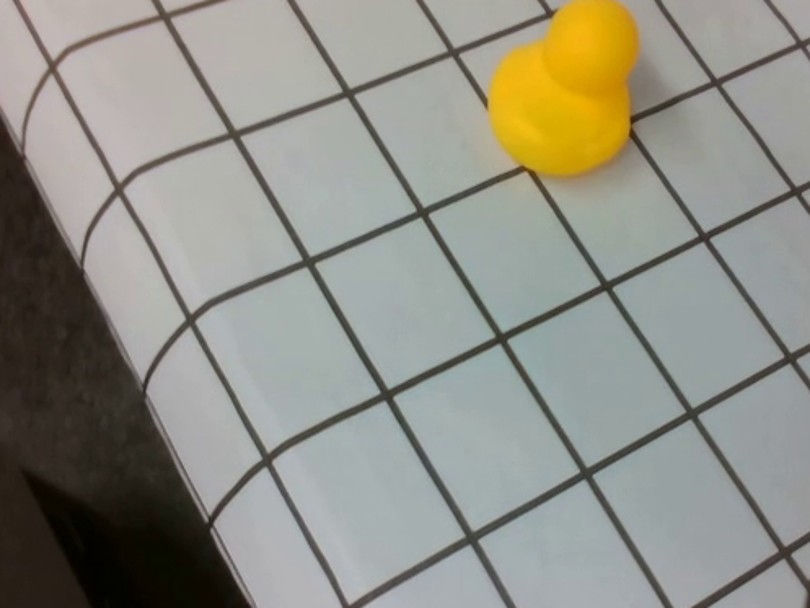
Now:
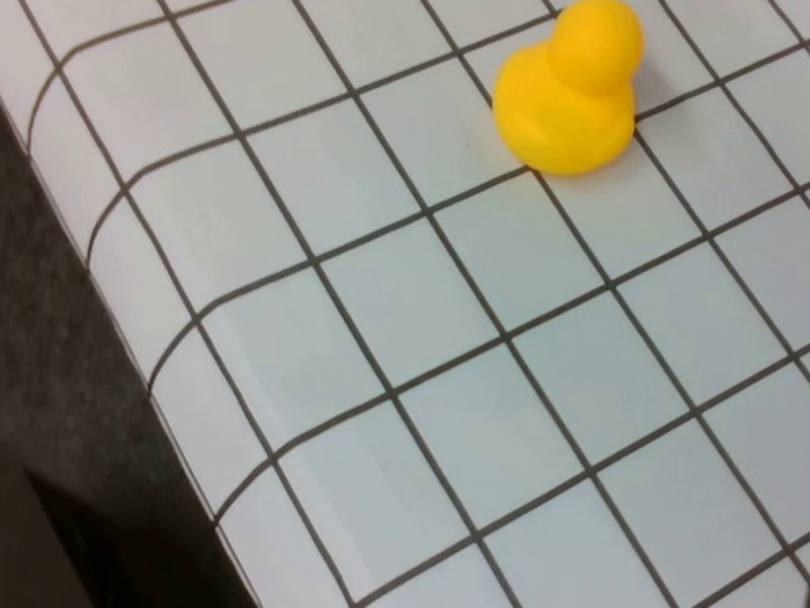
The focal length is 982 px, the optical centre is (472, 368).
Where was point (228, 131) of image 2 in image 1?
[223, 131]
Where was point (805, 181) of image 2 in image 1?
[802, 182]
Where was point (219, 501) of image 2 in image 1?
[213, 502]
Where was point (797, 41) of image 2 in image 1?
[794, 42]
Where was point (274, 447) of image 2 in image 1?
[269, 448]
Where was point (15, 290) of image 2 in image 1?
[13, 291]
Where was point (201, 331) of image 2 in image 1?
[195, 332]
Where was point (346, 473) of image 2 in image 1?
[340, 475]
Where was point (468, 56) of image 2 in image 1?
[464, 56]
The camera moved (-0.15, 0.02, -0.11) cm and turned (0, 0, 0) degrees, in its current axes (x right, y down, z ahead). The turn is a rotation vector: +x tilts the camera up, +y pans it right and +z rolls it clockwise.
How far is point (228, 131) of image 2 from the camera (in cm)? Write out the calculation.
Same point in image 1: (223, 131)
Lens distortion: small
With the camera's turn undone = (223, 131) rotated by (0, 0, 0) degrees = (223, 131)
Disparity in x = 223 − 228 = -5 px, too small to triangulate
Depth ≈ 31.4 cm
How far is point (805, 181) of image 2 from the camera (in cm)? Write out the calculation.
Same point in image 1: (802, 182)
Lens distortion: small
With the camera's turn undone = (802, 182) rotated by (0, 0, 0) degrees = (802, 182)
Disparity in x = 802 − 805 = -3 px, too small to triangulate
Depth ≈ 32.9 cm
